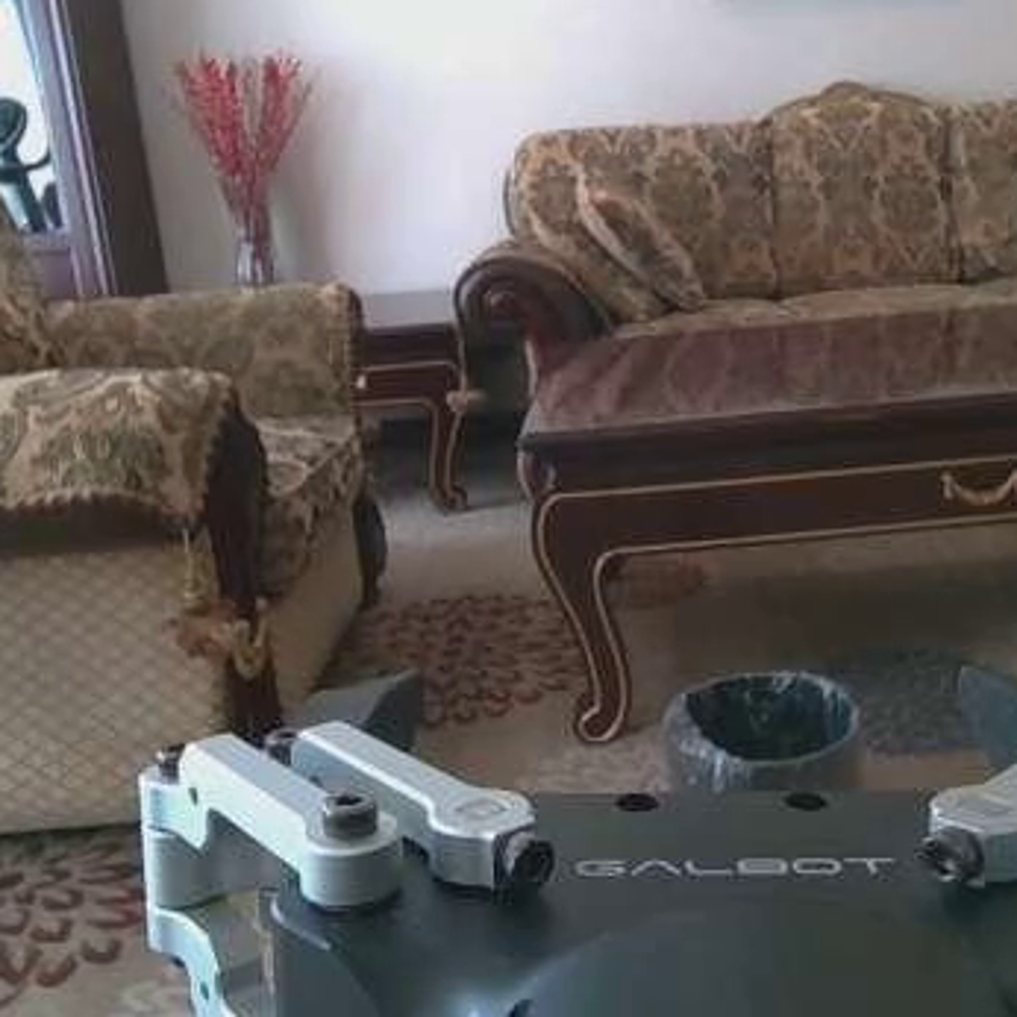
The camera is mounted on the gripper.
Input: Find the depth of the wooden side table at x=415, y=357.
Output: ~2913 millimeters
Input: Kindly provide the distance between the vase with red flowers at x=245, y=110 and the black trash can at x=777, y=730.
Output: ~2784 millimeters
